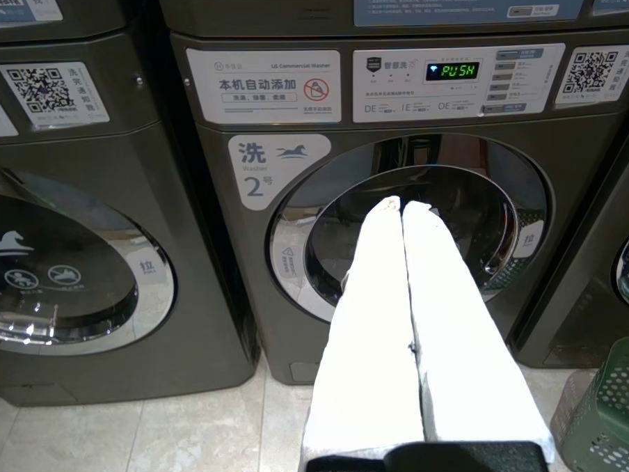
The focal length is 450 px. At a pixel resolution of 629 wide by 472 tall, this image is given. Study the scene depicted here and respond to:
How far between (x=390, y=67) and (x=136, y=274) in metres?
0.61

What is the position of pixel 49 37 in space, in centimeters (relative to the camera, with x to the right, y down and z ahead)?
(-30.7, -23.2, 57.1)

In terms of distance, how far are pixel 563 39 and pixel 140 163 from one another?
24.37 inches

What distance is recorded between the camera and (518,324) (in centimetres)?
123.1

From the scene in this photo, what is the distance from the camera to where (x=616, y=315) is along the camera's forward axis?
1.04 meters

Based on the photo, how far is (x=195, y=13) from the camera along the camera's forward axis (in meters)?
0.55

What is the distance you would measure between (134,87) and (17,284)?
516 millimetres

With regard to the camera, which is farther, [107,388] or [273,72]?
[107,388]

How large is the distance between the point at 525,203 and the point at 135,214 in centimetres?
68.0

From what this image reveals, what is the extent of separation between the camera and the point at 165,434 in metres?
1.25

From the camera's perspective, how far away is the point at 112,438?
1.25 meters

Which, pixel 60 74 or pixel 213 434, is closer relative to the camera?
pixel 60 74

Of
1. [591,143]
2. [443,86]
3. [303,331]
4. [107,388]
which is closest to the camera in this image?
[443,86]

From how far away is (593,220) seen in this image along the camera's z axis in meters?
0.85

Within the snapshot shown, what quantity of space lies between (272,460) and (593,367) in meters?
0.94

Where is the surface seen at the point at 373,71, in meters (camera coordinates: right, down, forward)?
(0.077, -0.212, 0.590)

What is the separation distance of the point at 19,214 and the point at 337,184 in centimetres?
52.1

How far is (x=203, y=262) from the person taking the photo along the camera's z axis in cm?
91.5

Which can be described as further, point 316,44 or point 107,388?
point 107,388

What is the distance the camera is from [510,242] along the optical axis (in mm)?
876

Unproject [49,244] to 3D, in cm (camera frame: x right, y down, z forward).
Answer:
(-46.1, 1.6, 84.7)

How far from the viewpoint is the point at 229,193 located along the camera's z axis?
2.491 ft

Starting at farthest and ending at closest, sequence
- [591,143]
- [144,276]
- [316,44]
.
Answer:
[144,276], [591,143], [316,44]
